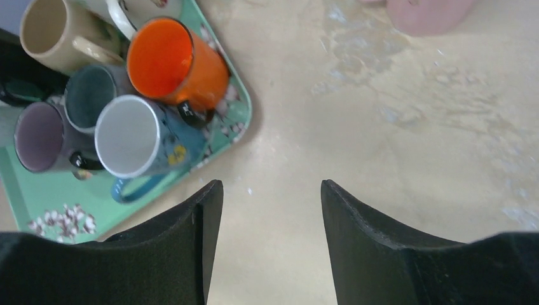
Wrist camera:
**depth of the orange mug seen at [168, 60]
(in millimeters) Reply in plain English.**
The orange mug seen at [168, 60] sits about 320 millimeters away.

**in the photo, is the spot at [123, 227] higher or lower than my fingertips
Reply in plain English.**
In the photo, the spot at [123, 227] appears lower than the fingertips.

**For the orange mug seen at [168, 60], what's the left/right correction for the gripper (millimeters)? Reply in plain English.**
That's 122 millimeters to the left.

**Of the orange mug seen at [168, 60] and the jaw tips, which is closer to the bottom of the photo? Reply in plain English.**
The jaw tips are nearer the bottom of the photo than the orange mug seen at [168, 60].

